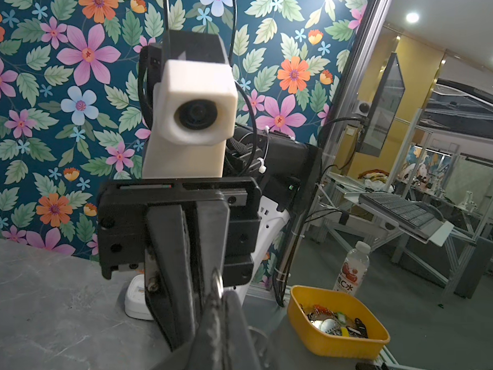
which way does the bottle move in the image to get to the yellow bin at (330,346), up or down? Down
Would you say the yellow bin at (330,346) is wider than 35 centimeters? No
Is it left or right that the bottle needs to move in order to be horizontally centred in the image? Left
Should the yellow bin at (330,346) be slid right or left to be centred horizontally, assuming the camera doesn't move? Left
